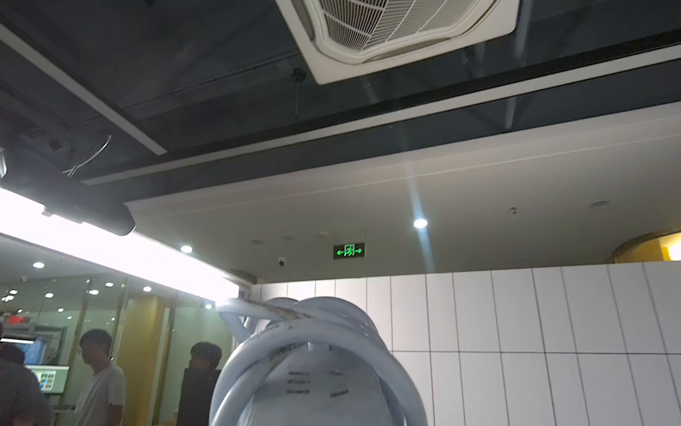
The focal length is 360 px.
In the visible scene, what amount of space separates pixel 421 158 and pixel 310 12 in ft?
3.732

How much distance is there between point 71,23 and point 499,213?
314.9 centimetres

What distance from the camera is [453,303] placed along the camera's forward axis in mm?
809

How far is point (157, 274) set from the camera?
0.656m

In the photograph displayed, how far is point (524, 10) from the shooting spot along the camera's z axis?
1.556 m

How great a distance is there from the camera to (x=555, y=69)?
1.698m

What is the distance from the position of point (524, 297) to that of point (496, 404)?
21.3 centimetres

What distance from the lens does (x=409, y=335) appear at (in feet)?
2.667

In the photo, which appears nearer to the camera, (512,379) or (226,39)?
(512,379)

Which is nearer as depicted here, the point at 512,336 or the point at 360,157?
the point at 512,336

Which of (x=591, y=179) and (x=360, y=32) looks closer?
(x=360, y=32)

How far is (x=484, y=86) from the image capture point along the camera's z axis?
178.4 cm

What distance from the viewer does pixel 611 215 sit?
2.857 metres

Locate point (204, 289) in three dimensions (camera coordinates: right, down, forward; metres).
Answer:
(-0.303, 0.160, 0.774)

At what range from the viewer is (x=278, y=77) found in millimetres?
2354

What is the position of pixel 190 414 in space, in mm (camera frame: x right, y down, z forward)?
(-423, 529, 956)

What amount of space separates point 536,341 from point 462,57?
5.521ft
